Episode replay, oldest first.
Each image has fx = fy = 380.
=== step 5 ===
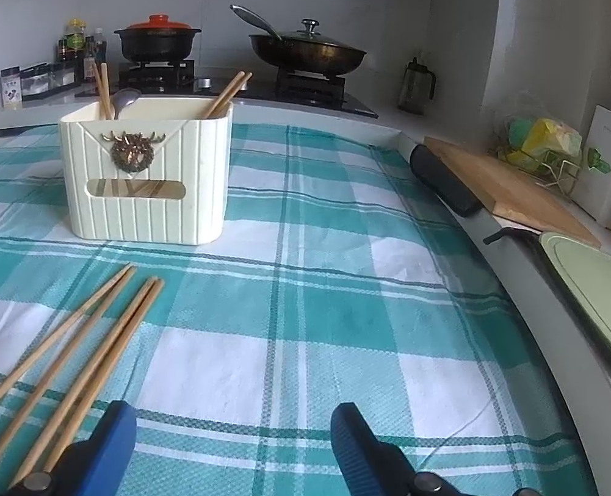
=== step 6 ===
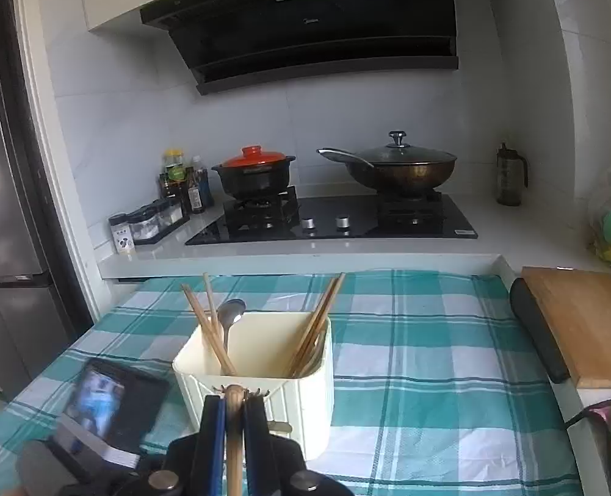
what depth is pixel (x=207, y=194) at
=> I'd say 135.9 centimeters.
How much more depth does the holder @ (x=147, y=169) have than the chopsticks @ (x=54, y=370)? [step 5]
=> It's 11.3 centimeters farther away.
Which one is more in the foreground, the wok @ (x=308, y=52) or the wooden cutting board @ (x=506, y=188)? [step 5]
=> The wooden cutting board, I think.
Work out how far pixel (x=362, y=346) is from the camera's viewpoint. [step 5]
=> Around 27.2 centimeters.
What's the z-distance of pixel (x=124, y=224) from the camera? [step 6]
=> About 96.2 centimeters from the camera.
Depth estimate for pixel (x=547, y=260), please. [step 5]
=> Around 31.1 centimeters.
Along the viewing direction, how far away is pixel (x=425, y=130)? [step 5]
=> Roughly 87.1 centimeters.
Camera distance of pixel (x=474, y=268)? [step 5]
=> I'd estimate 41.2 centimeters.
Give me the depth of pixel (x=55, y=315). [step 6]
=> The depth is 97.3 centimeters.
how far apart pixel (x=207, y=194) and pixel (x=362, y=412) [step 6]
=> They're about 109.9 centimeters apart.
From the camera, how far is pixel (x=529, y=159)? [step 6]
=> Looks like 97.8 centimeters.
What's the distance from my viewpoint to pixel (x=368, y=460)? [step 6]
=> 36.3 centimeters, roughly.
